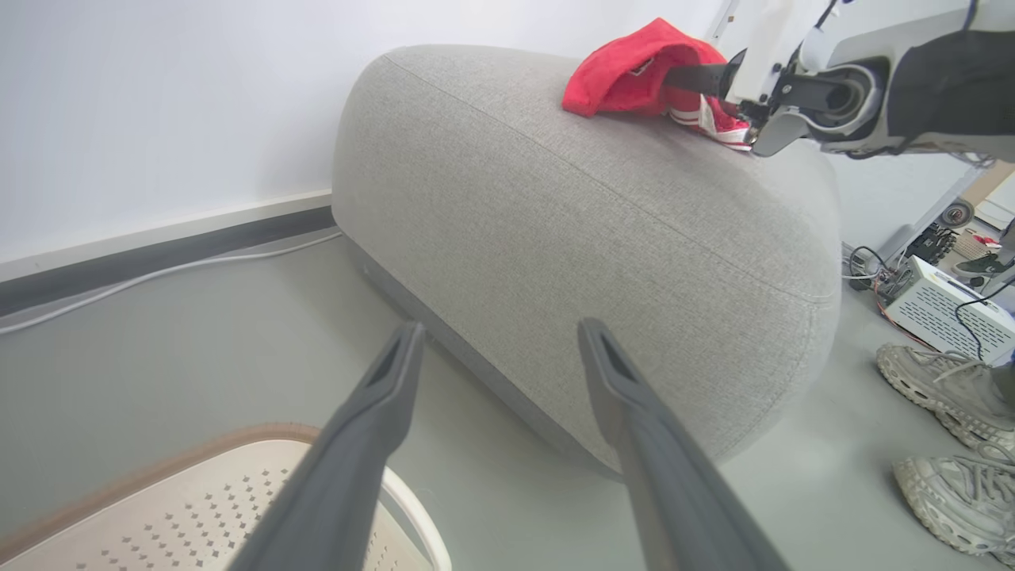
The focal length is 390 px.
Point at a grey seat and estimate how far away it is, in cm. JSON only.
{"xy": [595, 222], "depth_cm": 30.8}
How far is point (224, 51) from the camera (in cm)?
42.8
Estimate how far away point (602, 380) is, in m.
0.083
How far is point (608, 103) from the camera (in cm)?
35.0
